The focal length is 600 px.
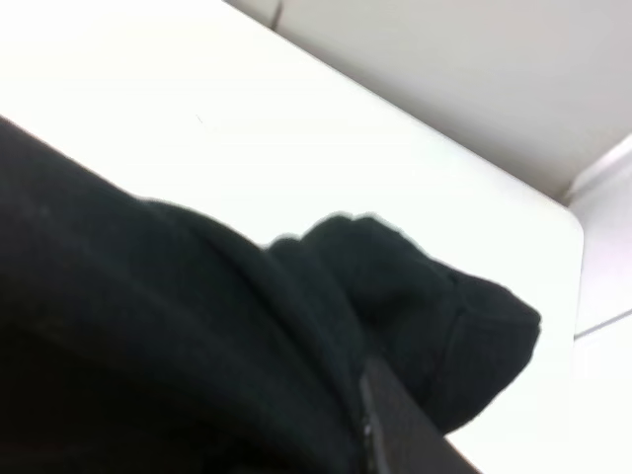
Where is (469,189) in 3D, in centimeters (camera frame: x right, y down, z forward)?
(17.5, -5.6, 69.5)

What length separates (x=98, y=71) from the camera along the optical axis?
0.562 metres

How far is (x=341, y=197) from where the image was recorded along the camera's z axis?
2.002ft

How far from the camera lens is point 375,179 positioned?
0.642 metres

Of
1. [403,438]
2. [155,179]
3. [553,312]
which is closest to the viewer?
[403,438]

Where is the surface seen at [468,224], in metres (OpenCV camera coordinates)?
(0.166, -0.014, 0.666)

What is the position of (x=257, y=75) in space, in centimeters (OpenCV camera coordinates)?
(-6.5, -17.2, 64.2)

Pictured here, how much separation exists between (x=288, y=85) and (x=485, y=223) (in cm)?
26.7

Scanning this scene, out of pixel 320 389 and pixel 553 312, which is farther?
pixel 553 312

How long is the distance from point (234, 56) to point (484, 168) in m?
0.318

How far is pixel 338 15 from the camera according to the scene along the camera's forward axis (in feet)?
2.174

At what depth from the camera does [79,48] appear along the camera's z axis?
56.5cm

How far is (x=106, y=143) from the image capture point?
0.530m

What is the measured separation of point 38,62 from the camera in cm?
54.0

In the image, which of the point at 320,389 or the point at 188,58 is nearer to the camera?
the point at 320,389

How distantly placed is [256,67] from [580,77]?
1.115ft

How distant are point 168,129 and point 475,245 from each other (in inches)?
13.44

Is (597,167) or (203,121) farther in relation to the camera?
(597,167)

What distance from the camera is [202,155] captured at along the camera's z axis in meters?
0.565

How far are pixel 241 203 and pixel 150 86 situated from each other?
14.5cm

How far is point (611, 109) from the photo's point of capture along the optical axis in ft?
2.136

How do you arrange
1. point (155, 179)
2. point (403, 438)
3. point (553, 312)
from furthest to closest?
point (553, 312) > point (155, 179) > point (403, 438)

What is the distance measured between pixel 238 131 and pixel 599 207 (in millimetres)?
431
